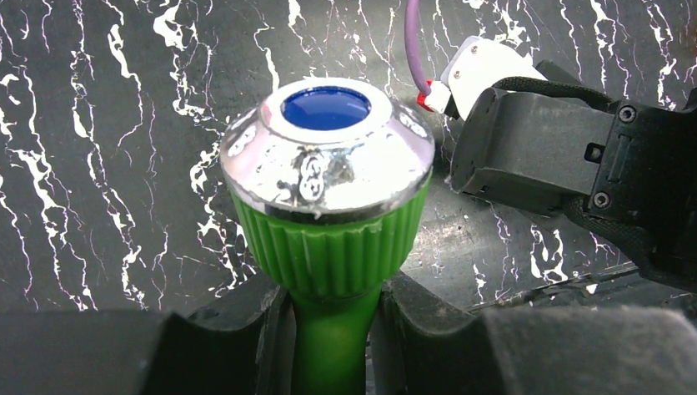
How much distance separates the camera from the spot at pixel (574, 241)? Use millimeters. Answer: Approximately 397 millimeters.
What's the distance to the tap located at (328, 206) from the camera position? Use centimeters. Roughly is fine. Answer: Somewhere near 6 centimeters.
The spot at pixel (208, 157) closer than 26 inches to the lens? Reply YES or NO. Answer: YES
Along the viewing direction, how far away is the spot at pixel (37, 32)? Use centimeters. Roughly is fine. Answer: I'd say 34 centimeters.
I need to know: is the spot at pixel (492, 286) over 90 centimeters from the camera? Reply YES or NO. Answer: NO
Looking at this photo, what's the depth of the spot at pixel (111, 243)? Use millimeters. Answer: Roughly 355 millimeters.
